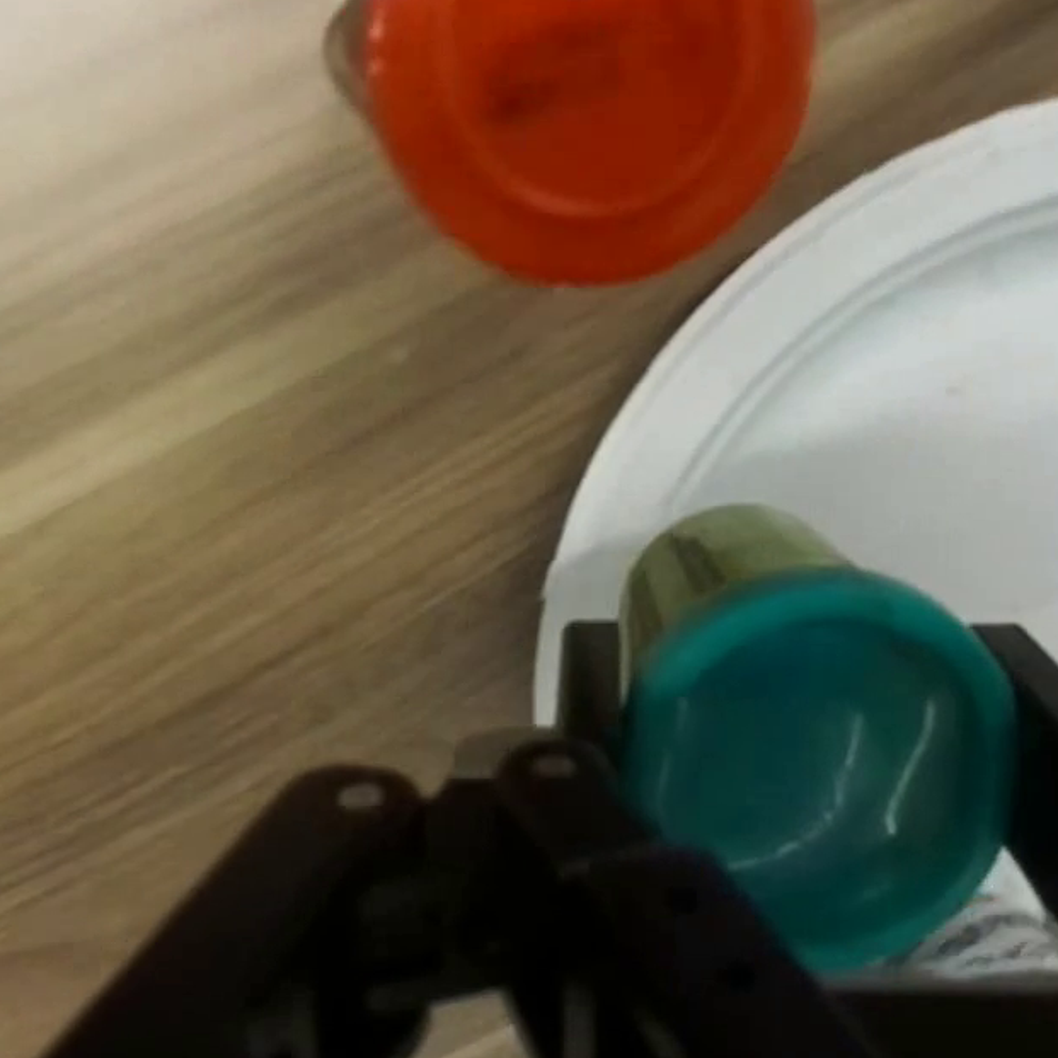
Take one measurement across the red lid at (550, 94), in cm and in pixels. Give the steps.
True span: about 4.3 cm
Edges: (368, 94), (806, 94)
Span in pixels = 806 - 368 = 438 px
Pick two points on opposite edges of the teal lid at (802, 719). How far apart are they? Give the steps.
True span: about 4.7 cm
Edges: (691, 617), (978, 880)
Span in pixels = sqrt((978 - 691)^2 + (880 - 617)^2) = 389 px
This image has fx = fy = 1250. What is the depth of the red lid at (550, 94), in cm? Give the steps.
Depth = focal length * true span / span in pixels = 1250 * 4.3 / 438 = 12.3 cm
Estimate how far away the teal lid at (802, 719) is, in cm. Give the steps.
Depth = focal length * true span / span in pixels = 1250 * 4.7 / 389 = 15.1 cm
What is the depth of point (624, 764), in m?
0.15
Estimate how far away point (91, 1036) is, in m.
0.09
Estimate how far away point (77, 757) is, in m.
0.26
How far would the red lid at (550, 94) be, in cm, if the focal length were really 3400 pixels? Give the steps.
Depth = focal length * true span / span in pixels = 3400 * 4.3 / 438 = 33.4 cm
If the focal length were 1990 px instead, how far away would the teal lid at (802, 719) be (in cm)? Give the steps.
Depth = focal length * true span / span in pixels = 1990 * 4.7 / 389 = 24.0 cm
